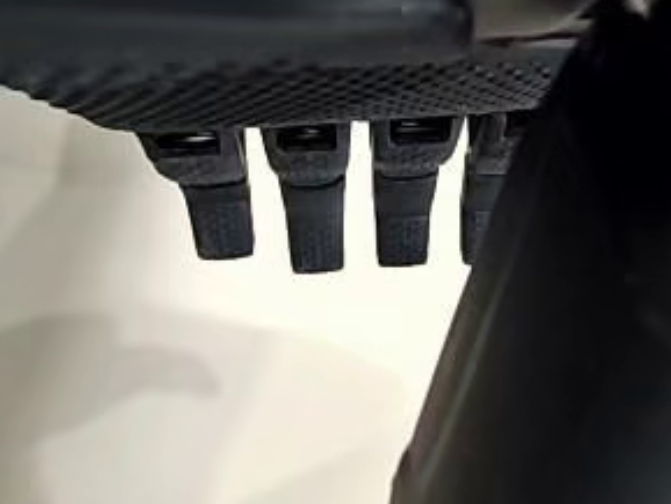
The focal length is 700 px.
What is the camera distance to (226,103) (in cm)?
9.2

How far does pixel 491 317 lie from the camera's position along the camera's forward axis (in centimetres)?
6.5

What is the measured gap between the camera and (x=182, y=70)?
7.6 cm

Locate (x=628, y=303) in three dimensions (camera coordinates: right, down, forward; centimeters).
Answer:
(2.2, 0.4, 5.2)

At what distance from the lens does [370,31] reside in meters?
0.063

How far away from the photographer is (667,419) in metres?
0.052

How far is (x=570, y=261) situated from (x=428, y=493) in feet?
0.100

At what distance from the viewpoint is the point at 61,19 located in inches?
2.38

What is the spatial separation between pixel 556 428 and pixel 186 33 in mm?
47

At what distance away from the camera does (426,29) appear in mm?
63

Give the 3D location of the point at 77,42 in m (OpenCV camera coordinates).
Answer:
(-0.024, -0.019, 0.064)

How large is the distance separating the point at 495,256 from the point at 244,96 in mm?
42

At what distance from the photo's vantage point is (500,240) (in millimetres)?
65

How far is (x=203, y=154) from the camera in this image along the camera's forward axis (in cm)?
13.4

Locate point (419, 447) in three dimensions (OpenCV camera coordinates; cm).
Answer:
(0.9, 2.1, 7.8)
